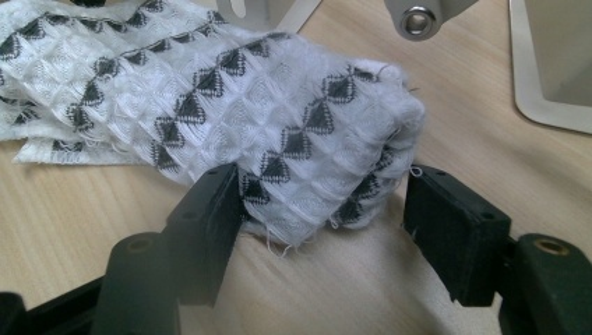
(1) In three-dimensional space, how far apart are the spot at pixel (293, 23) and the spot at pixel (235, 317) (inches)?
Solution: 5.4 in
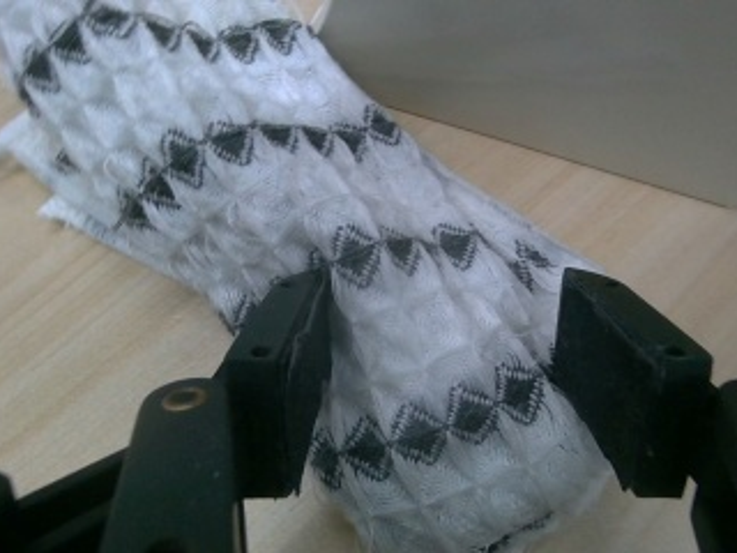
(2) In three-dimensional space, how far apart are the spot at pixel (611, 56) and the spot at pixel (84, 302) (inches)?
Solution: 5.7 in
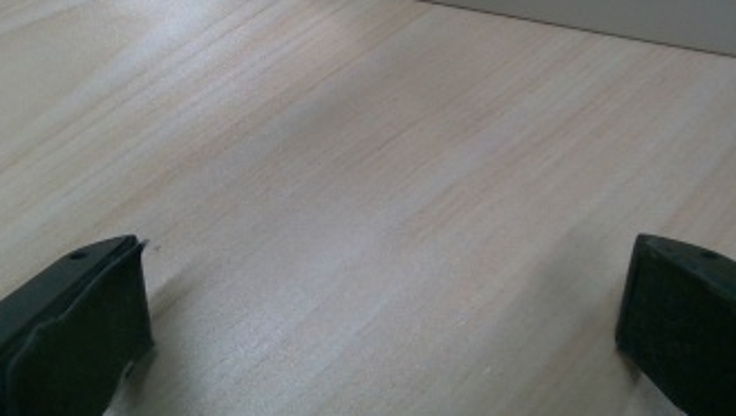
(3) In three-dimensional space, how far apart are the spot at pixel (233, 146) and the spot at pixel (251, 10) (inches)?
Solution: 1.9 in
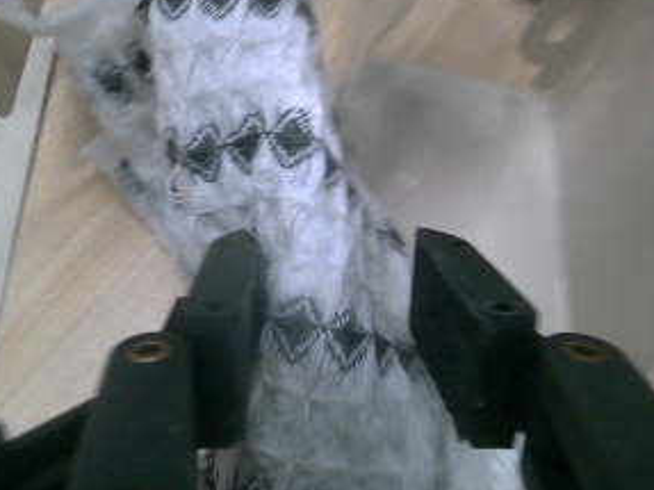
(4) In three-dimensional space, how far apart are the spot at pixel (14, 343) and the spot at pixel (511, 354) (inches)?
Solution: 4.7 in
